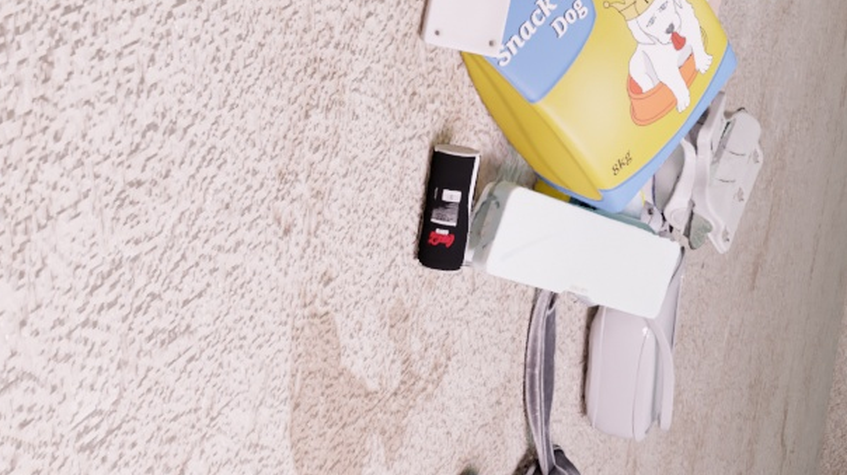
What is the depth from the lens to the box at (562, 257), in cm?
96.2
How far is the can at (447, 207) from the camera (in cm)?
84.8
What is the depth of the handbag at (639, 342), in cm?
131.3
